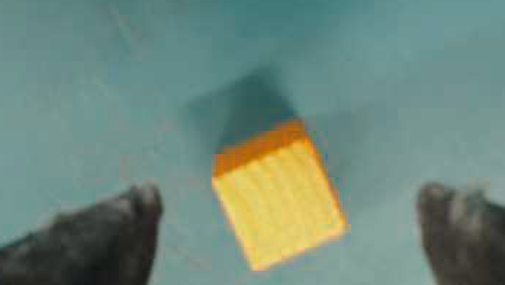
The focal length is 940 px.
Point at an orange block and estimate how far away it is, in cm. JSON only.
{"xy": [273, 186], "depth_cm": 22.5}
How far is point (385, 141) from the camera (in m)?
0.25
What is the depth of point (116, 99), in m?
0.24
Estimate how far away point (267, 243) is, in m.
0.23
